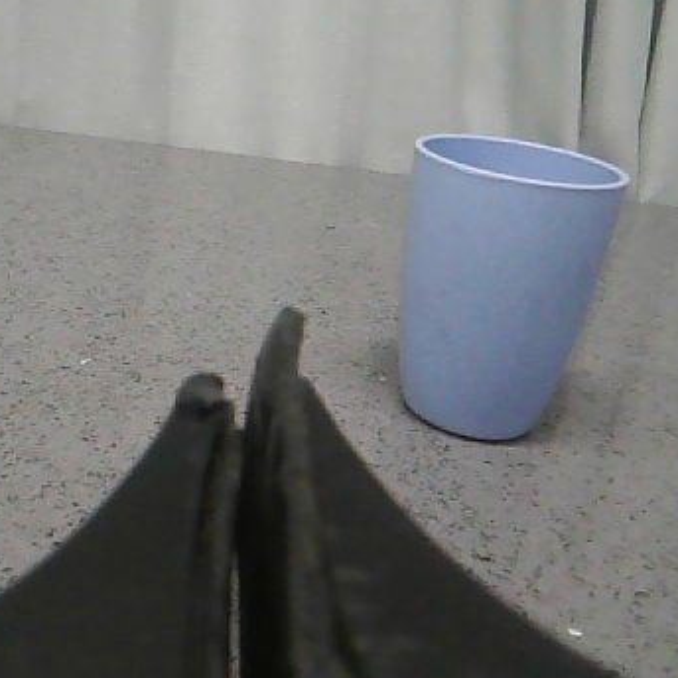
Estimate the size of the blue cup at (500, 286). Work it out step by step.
Actual span ≈ 12.1 cm
Opposite edges: (476, 436), (525, 142)
Span in pixels = √((525 − 476)² + (436 − 142)²) = 298 px
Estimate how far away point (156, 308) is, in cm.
45.5
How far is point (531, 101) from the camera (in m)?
0.79
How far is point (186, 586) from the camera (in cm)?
6.9
